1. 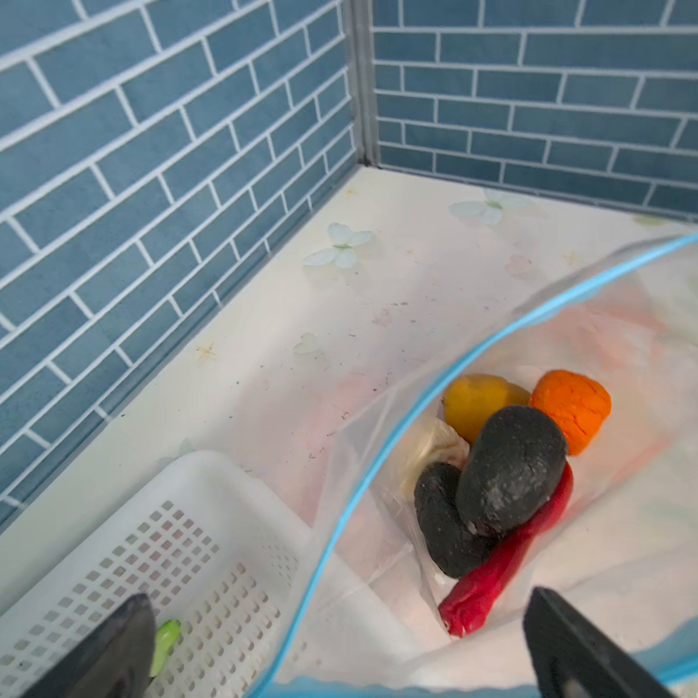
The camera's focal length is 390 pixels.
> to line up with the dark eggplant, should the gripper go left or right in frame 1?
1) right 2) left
1)
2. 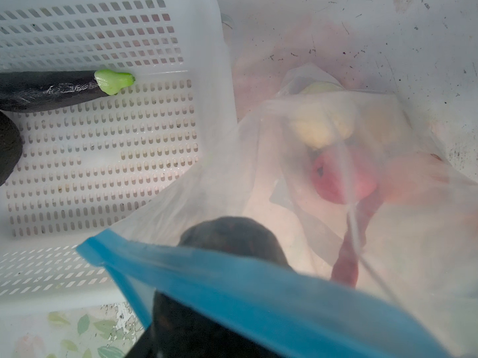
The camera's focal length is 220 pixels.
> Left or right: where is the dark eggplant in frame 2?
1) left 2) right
1)
